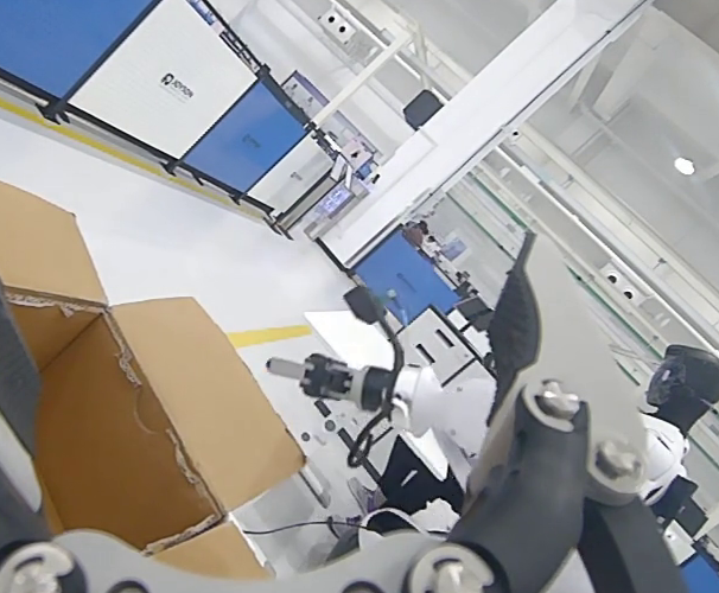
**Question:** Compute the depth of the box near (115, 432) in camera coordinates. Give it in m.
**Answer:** 0.53 m

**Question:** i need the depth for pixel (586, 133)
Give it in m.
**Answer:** 10.13 m

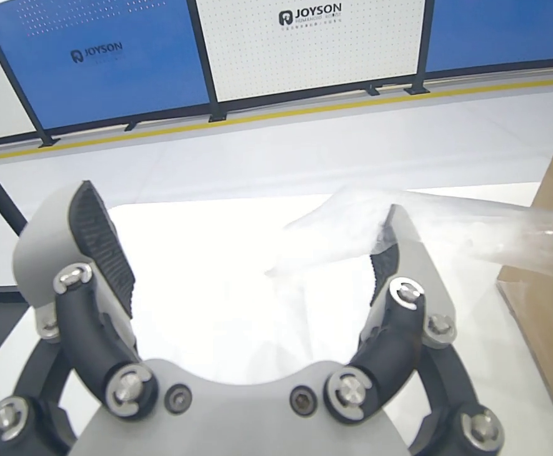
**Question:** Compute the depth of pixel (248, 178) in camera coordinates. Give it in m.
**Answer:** 1.53 m

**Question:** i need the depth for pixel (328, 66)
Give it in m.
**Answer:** 1.99 m

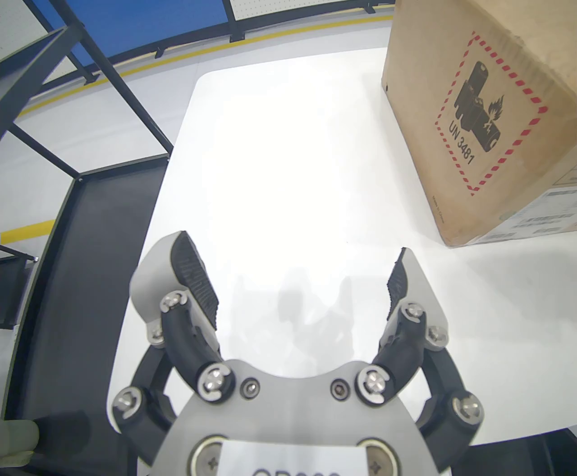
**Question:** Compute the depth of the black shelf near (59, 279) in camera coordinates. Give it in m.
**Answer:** 0.52 m

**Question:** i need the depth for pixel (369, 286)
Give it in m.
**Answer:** 0.22 m

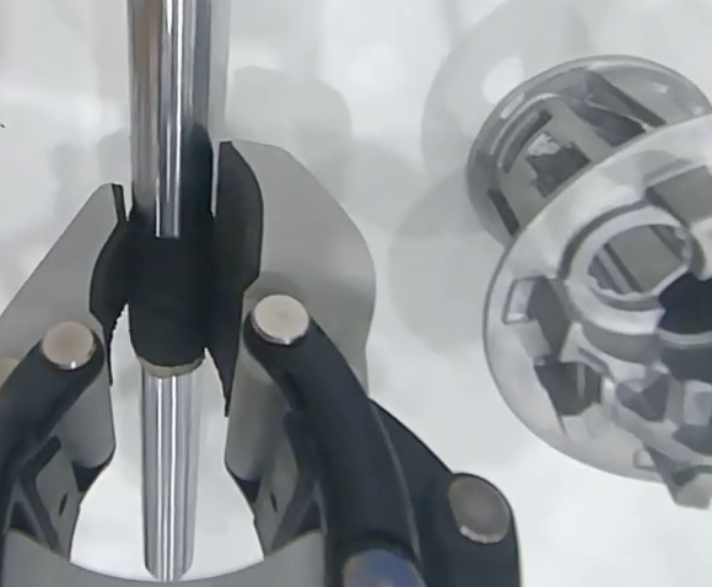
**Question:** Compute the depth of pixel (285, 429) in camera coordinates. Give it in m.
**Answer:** 0.08 m

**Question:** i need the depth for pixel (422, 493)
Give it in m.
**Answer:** 0.08 m

